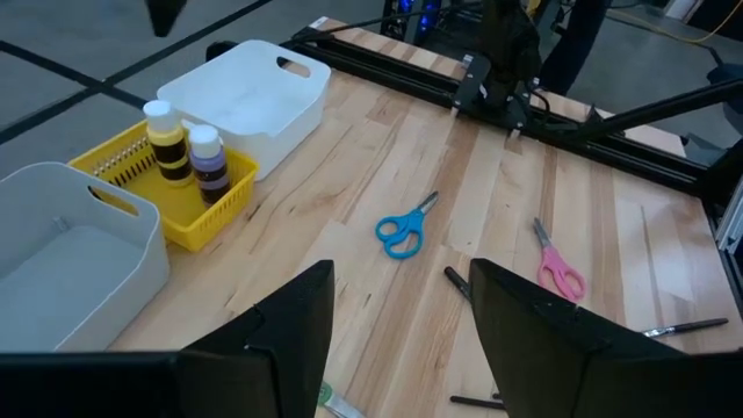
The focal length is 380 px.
Question: The gripper is over the scissors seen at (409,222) and must go to the white cap seen at (202,134). Which way across the image should it move, right or left?
Answer: left

Question: Suppose I mirror this picture across its horizontal axis. Would the yellow bottle seen at (166,137) then appear on the left or right?
Answer: left

Question: If the hand sits mid-frame, which side of it, right or left, has less room to spare because of the white cap seen at (202,134)?
Answer: left

Question: If the gripper is at the image centre, which way, right or left, must it move in the image to reach the yellow bottle seen at (166,137)?
Answer: left

